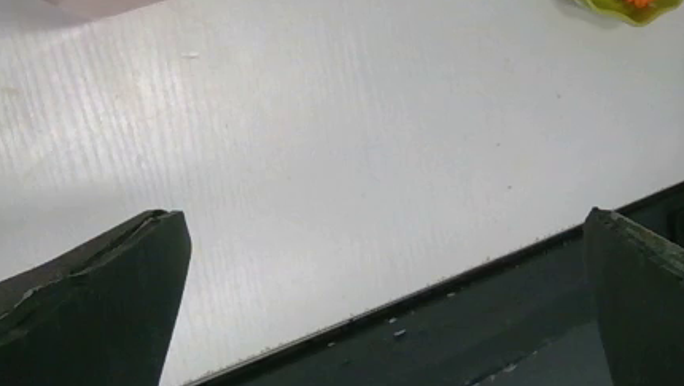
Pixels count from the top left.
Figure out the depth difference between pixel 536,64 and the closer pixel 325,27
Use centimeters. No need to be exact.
8
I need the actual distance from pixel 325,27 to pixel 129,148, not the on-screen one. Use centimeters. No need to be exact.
12
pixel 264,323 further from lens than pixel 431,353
No
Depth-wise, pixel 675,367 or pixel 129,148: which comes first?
pixel 675,367
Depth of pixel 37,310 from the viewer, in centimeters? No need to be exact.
9
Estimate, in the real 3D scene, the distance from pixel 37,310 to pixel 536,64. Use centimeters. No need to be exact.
40
